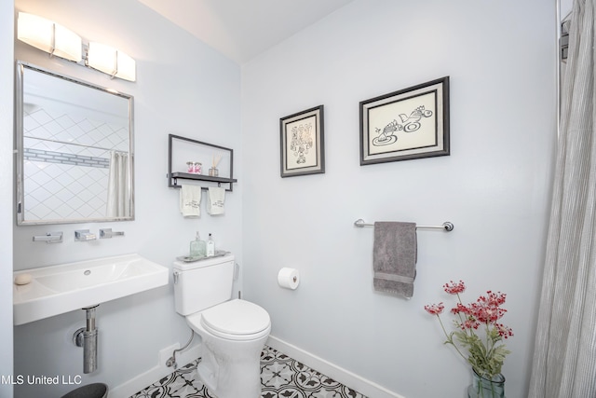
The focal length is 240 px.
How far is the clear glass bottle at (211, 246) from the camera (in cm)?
189.9
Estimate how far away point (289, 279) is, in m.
1.834
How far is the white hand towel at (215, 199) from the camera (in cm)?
198.5
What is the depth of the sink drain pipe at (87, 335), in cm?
128.2
